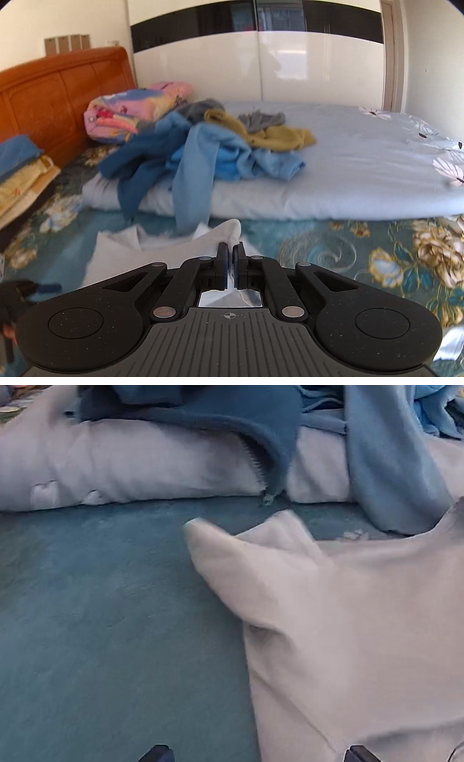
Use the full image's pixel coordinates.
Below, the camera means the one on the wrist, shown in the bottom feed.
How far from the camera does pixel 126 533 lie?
33.3cm

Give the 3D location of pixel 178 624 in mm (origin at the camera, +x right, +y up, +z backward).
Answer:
(-30, -27, -251)

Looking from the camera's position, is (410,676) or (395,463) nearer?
(410,676)

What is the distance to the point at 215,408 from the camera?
331 mm

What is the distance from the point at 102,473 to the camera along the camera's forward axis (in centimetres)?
33.6

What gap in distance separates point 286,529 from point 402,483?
131mm

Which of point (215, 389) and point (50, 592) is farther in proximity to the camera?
point (215, 389)

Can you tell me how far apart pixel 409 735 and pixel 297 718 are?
5.1 centimetres

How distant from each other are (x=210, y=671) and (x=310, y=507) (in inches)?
8.16

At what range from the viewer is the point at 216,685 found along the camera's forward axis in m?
0.21

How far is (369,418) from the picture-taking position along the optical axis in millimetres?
361

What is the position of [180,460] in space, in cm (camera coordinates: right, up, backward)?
(-4.0, 8.8, -34.6)

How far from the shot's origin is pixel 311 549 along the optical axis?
0.28 m

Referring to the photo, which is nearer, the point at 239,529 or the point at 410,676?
the point at 410,676

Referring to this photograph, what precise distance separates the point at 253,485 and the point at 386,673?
210 millimetres

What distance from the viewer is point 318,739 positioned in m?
0.18

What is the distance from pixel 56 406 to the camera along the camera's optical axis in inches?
15.45

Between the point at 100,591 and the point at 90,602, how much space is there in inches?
0.47

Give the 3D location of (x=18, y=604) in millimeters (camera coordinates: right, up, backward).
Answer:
(-132, -15, -263)

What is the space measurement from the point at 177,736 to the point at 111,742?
2.9 centimetres

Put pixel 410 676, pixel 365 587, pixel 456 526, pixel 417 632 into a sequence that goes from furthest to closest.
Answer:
pixel 456 526
pixel 365 587
pixel 417 632
pixel 410 676

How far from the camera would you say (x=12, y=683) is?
208 mm

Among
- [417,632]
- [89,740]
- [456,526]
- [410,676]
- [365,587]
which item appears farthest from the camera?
[456,526]
